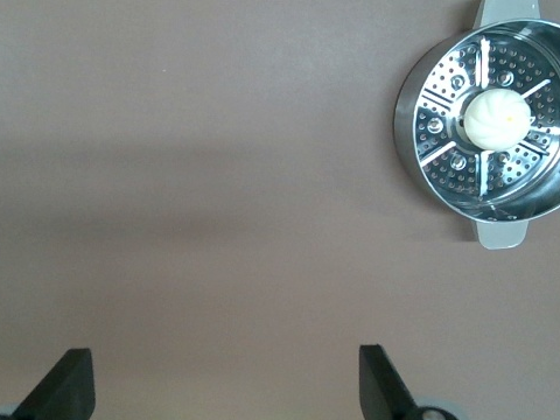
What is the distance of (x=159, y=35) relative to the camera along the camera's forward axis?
556 millimetres

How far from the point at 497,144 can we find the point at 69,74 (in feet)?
1.819

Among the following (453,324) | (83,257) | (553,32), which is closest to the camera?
(553,32)

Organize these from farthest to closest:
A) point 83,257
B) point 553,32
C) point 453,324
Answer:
1. point 453,324
2. point 83,257
3. point 553,32

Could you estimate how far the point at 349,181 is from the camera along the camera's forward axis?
2.025ft

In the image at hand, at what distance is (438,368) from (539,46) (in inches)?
18.47

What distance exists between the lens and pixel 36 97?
1.865 ft

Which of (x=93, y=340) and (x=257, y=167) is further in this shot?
(x=93, y=340)

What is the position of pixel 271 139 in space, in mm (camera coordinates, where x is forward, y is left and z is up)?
(597, 12, 94)

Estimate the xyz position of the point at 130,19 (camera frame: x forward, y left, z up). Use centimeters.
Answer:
(54.9, 19.0, 24.1)

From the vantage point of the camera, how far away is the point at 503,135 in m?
0.566

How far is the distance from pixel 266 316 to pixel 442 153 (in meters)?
0.336

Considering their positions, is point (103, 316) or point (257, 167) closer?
point (257, 167)

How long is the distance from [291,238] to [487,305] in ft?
0.999

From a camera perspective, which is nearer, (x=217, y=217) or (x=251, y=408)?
(x=217, y=217)

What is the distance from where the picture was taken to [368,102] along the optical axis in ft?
1.938

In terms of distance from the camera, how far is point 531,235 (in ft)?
2.129

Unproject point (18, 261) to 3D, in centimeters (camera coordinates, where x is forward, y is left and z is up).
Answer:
(62.6, 37.3, -7.4)

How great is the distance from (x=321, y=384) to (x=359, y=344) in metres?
0.086

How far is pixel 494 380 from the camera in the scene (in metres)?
0.708

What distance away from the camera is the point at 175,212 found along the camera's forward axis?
0.617m

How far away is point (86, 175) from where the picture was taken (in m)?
0.598

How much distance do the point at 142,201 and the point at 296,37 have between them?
29.8 centimetres
